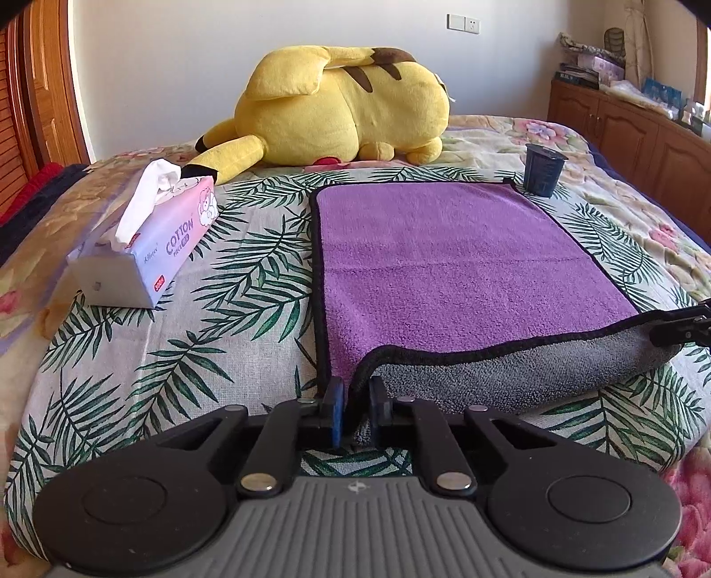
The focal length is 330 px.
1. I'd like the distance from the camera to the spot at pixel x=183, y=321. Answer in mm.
214 mm
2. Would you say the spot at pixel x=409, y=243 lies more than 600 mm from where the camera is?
No
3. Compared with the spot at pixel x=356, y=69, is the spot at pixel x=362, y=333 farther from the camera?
No
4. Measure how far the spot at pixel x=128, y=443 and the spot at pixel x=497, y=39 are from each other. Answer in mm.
1861 mm
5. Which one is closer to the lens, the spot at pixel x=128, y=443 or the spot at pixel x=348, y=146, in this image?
The spot at pixel x=128, y=443
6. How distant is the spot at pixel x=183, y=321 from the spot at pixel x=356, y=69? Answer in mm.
494 mm
